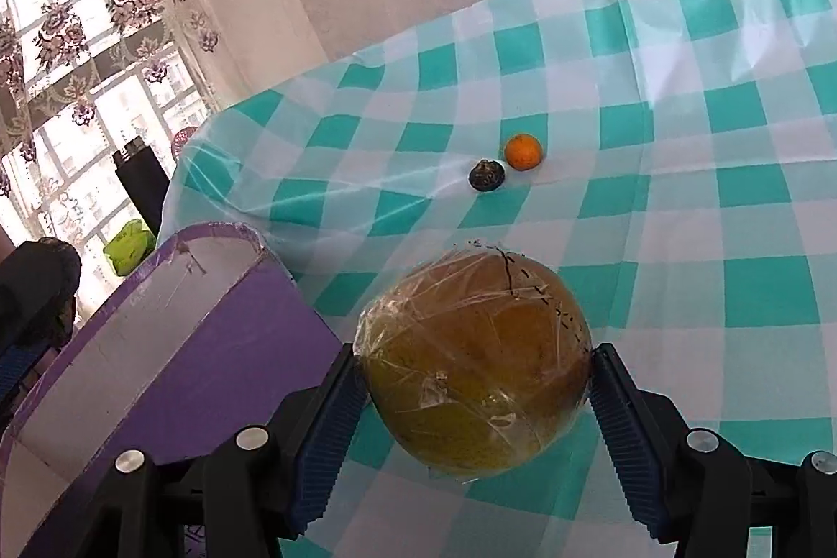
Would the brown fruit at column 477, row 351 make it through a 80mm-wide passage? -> yes
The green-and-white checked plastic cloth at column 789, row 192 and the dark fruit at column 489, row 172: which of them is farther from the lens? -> dark fruit
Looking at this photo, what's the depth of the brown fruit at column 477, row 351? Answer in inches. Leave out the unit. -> 3.9
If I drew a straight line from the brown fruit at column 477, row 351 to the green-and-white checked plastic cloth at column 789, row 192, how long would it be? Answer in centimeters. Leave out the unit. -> 29.5
